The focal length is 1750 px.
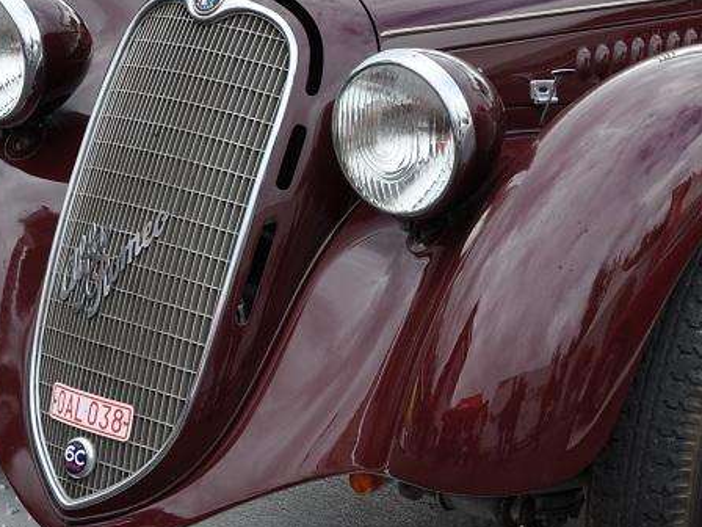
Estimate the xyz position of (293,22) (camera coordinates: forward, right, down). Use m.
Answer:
(2.67, -0.09, -0.37)

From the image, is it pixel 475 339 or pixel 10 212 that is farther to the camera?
pixel 10 212

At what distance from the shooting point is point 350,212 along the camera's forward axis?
8.69 feet

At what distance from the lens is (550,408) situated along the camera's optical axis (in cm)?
231

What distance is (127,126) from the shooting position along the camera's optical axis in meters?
2.85

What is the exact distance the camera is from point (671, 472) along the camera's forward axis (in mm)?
2392

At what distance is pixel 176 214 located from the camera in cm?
273

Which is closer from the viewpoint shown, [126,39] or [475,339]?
[475,339]

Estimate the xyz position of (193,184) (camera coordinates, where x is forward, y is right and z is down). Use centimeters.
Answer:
(272, -24, -12)

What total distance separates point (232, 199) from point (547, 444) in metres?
0.66

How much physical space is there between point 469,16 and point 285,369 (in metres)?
0.64

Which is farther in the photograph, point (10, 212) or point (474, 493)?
point (10, 212)

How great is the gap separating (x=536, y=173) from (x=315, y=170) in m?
0.36

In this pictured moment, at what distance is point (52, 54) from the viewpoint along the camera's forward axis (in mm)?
3162

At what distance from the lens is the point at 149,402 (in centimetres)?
269

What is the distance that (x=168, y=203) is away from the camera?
2.74 m

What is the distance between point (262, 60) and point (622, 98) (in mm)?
560

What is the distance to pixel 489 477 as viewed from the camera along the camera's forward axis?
91.1 inches

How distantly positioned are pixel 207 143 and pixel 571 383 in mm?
737

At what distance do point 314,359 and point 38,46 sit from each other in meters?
0.87

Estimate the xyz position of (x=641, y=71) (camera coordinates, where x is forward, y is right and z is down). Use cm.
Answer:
(256, 43, -28)
